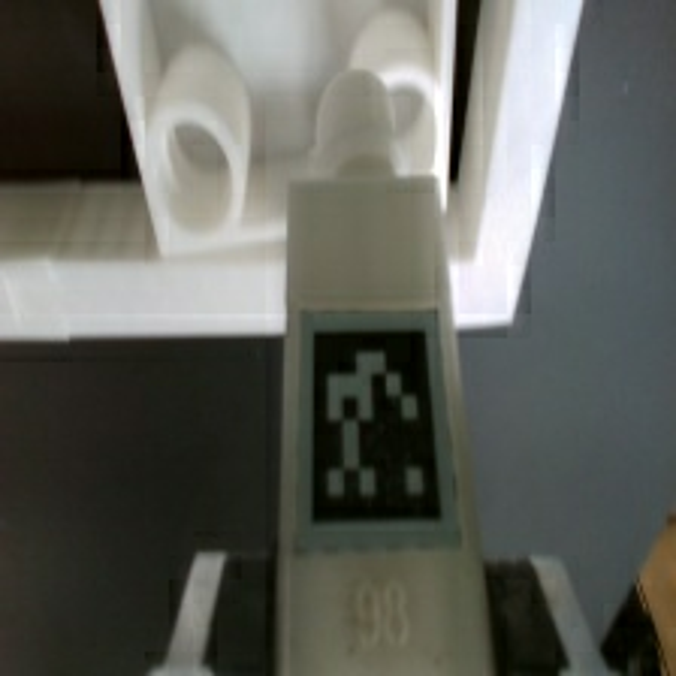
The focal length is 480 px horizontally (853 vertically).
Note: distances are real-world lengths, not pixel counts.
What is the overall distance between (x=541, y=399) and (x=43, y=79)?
0.240 metres

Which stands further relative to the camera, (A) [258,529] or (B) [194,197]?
(A) [258,529]

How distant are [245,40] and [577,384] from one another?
192 millimetres

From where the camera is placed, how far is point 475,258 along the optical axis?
7.00 inches

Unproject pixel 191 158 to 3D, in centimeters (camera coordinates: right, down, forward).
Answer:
(-5.7, -3.7, 17.9)

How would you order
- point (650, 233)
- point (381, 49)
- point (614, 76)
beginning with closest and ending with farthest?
point (381, 49), point (614, 76), point (650, 233)

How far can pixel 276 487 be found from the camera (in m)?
0.275

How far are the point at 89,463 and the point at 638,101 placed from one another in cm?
27.8

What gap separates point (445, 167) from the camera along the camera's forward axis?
166 mm

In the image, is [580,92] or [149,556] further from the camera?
[149,556]

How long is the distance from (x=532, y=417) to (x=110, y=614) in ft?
0.920

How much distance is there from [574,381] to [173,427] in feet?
0.690

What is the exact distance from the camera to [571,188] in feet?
0.661

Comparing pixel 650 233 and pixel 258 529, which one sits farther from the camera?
pixel 258 529

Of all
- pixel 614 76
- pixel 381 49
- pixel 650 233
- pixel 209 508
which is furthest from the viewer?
pixel 209 508

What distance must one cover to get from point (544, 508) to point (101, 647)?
308mm

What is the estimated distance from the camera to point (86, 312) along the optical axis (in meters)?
0.179

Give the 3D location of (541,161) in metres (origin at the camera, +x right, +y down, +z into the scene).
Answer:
(0.067, -0.032, 0.161)

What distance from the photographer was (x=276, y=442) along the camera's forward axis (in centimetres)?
25.9

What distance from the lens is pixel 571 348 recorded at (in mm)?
240

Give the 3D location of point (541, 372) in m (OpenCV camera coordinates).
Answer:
(0.102, 0.012, 0.246)

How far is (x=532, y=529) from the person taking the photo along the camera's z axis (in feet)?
1.000

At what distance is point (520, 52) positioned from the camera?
0.145 meters
